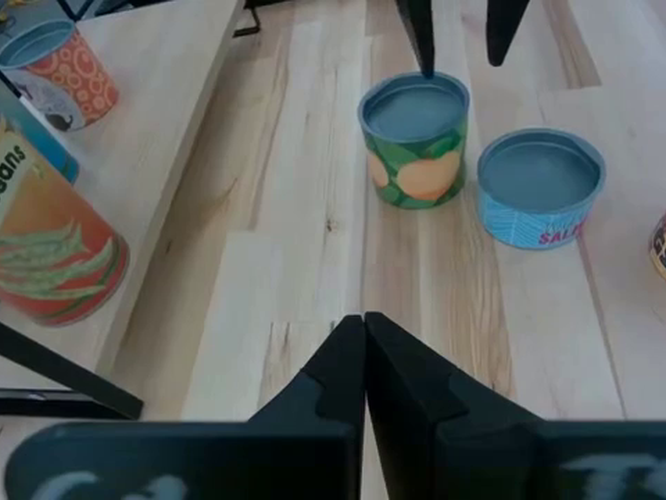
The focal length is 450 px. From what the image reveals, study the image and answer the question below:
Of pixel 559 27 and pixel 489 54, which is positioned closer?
pixel 489 54

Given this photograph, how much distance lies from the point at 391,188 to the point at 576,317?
0.412ft

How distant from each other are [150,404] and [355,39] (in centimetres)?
35.8

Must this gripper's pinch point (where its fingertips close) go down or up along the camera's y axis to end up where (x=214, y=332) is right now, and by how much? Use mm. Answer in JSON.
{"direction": "down", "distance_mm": 30}

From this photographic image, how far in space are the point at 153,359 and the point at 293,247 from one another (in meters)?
0.111

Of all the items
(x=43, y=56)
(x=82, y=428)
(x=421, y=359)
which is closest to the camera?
(x=82, y=428)

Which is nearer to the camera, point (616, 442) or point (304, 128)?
point (616, 442)

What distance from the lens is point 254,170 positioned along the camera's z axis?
34.9cm

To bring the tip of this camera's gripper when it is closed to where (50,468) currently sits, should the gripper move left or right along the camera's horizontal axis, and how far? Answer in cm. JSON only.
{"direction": "left", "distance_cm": 3.0}

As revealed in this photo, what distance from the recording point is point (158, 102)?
355mm

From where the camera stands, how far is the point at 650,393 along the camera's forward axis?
0.671ft

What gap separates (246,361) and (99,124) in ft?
0.776

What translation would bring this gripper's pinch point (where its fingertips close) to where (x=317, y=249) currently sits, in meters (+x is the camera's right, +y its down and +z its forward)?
(-0.017, -0.021, 0.182)

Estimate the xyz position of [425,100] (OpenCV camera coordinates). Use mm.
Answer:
(56, -91, 276)

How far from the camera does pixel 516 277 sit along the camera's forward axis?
0.251 metres

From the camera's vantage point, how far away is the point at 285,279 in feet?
0.928

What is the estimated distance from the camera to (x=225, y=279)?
0.961ft

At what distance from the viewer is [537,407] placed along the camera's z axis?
0.211 meters

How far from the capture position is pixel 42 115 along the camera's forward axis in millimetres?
383

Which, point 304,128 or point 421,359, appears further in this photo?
point 304,128

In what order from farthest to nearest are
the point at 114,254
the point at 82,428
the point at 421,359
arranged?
1. the point at 114,254
2. the point at 421,359
3. the point at 82,428

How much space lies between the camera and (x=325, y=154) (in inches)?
13.48

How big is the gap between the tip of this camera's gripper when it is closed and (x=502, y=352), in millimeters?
147

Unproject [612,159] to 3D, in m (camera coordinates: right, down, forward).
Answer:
(0.174, -0.056, 0.284)

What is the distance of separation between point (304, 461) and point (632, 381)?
0.227m

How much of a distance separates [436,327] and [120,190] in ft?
0.730

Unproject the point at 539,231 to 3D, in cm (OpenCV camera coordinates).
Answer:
(11.0, -1.0, 24.4)
